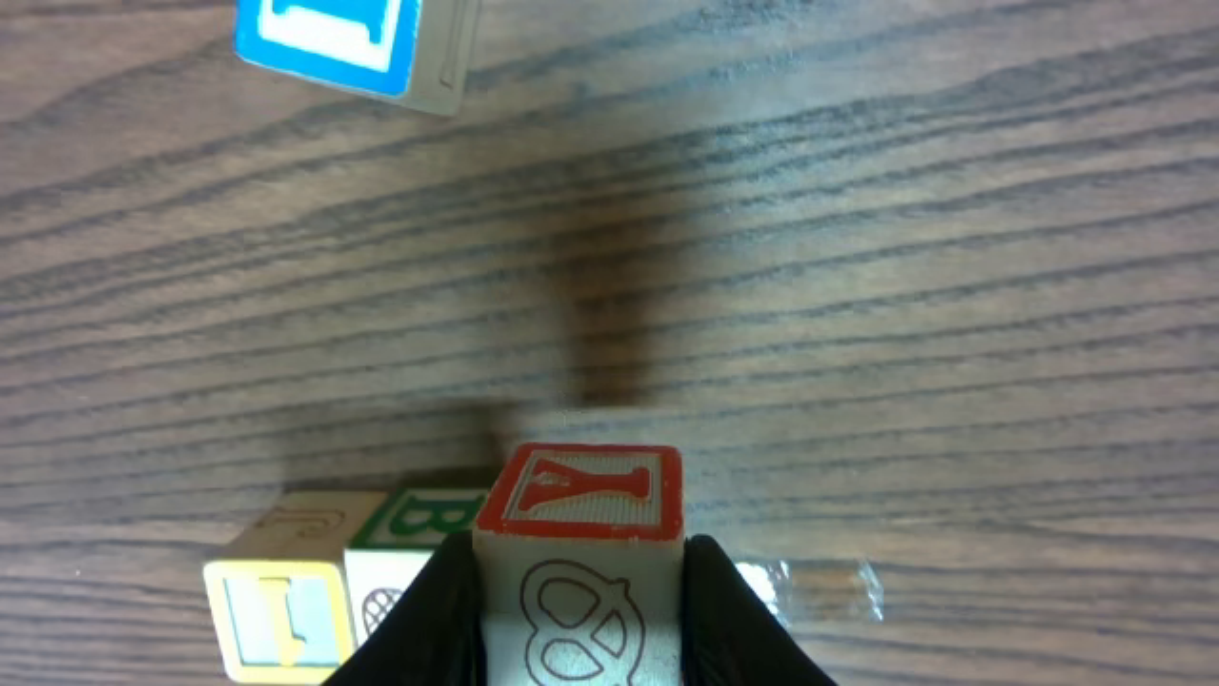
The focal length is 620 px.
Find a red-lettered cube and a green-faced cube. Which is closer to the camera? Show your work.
Red-lettered cube: pixel (578, 530), depth ~ 8.3 cm
Green-faced cube: pixel (421, 515), depth ~ 13.7 cm
Compare the depths: 8.3 < 13.7
Closer: red-lettered cube
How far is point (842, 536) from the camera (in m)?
0.149
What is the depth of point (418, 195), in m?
0.135
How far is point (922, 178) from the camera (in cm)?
12.8
